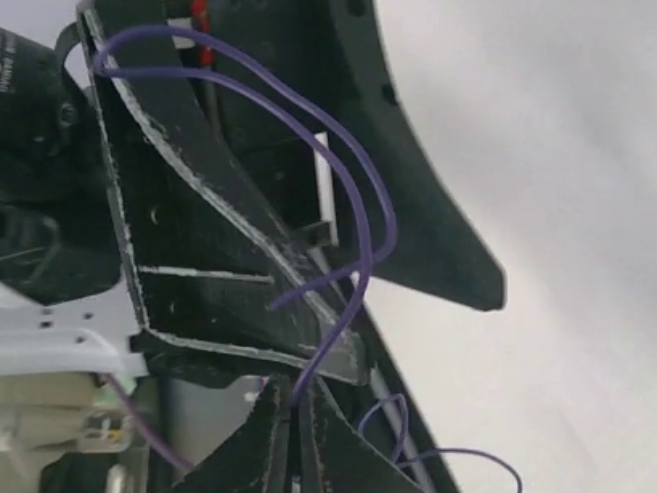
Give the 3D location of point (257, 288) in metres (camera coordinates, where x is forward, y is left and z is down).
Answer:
(0.174, 0.020, 0.012)

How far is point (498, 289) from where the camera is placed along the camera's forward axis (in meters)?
0.188

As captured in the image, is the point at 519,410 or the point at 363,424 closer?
the point at 519,410

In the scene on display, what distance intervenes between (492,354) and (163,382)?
664 millimetres

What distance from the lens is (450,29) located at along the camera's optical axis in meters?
0.449

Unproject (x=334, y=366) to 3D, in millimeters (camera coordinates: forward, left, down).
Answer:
(154, -2, 30)

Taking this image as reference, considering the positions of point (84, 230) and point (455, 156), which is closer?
point (84, 230)

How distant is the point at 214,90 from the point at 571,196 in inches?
8.42

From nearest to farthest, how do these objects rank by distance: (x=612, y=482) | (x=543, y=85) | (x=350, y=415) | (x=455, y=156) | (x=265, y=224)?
(x=265, y=224) < (x=612, y=482) < (x=543, y=85) < (x=455, y=156) < (x=350, y=415)

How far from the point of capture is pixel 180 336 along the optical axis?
187mm

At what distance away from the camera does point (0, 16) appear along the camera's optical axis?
1.972ft

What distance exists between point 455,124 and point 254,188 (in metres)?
0.284

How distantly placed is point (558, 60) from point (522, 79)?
2.5cm

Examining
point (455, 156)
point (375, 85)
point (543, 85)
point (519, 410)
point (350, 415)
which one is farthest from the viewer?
point (350, 415)

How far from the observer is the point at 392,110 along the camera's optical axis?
0.212 metres

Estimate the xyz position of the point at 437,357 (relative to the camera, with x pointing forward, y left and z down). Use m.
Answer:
(0.402, -0.070, 0.072)

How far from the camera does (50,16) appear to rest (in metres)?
0.615

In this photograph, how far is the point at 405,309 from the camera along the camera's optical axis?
0.439 meters

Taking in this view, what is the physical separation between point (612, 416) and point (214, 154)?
0.750 feet

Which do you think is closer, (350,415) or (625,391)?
(625,391)

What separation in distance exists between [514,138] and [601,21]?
2.86 inches

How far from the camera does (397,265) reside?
216 mm

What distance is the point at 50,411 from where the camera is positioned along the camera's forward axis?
3.212 ft
